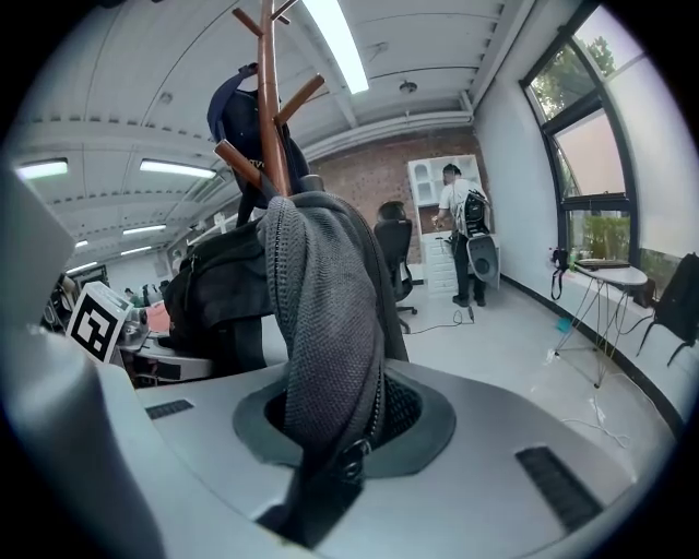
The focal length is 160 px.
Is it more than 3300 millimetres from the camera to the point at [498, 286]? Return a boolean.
false
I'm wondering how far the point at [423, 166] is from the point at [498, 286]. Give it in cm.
~195.8 centimetres
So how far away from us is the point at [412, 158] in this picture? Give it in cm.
~214.4 centimetres
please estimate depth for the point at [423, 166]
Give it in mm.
~1908 millimetres
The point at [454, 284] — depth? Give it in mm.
~1896 millimetres
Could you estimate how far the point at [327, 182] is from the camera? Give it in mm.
~2612 millimetres
